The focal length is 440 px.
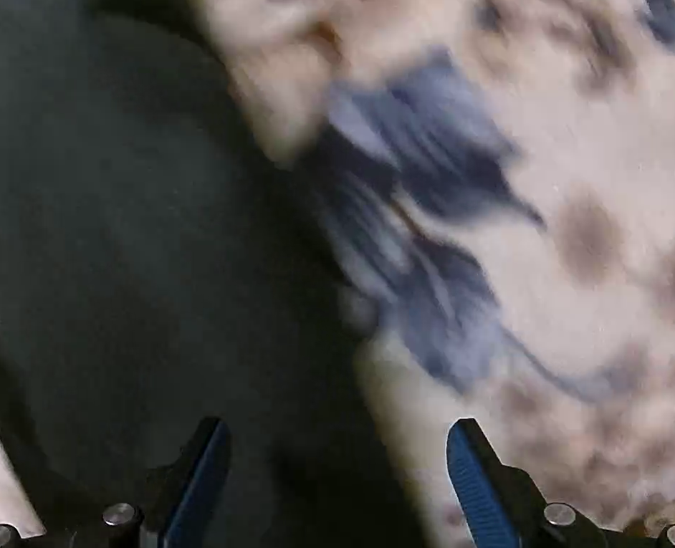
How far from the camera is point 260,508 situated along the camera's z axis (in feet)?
0.511

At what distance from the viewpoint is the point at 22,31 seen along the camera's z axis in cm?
14.0

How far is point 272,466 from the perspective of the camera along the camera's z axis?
14.9 cm

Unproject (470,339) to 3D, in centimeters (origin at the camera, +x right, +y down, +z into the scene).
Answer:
(3.8, 1.8, 12.1)

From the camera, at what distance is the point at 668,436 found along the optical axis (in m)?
0.107

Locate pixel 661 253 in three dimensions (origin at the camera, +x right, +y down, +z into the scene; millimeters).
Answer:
(90, -8, 99)

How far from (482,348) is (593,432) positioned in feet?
0.157

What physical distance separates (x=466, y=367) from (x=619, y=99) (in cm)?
8.9

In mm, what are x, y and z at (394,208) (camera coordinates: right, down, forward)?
(15, -18, 119)

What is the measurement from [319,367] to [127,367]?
0.080 meters

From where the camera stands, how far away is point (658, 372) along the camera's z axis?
10.5 cm

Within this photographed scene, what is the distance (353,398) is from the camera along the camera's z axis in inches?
5.31

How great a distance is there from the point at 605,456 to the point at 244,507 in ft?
0.452

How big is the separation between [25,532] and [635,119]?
0.394 meters

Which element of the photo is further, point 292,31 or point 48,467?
point 48,467

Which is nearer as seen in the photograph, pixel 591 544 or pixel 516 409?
pixel 591 544

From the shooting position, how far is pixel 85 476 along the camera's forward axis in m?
0.177

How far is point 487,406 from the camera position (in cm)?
12.3

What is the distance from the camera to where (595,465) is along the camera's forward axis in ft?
0.382

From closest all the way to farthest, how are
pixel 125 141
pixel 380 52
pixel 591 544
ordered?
pixel 591 544 < pixel 380 52 < pixel 125 141

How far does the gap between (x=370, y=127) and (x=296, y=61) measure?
0.031 m

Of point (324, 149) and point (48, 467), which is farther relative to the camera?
point (48, 467)

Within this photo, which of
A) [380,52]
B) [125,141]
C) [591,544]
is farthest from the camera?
[125,141]
